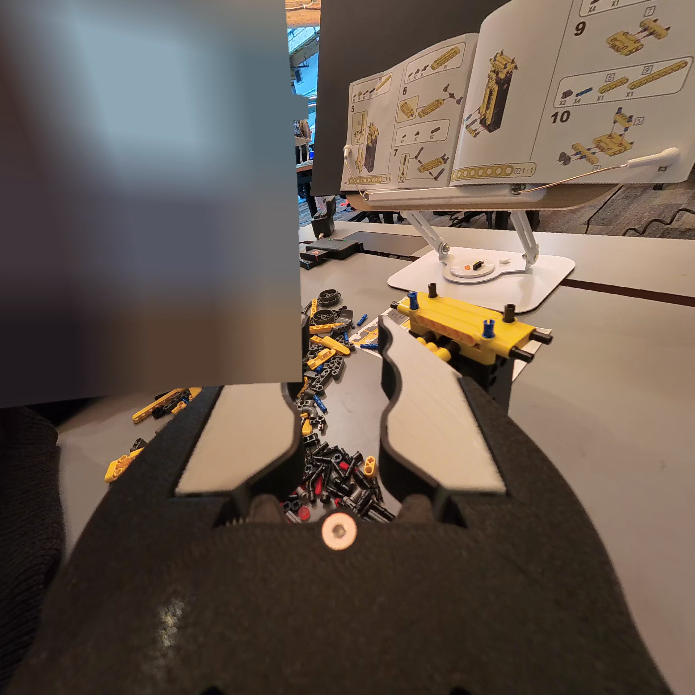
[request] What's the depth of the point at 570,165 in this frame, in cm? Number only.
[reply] 23
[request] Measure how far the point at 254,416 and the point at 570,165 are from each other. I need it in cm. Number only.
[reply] 30
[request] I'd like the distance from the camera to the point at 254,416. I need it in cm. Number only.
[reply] 8
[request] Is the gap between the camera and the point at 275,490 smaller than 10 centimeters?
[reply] Yes
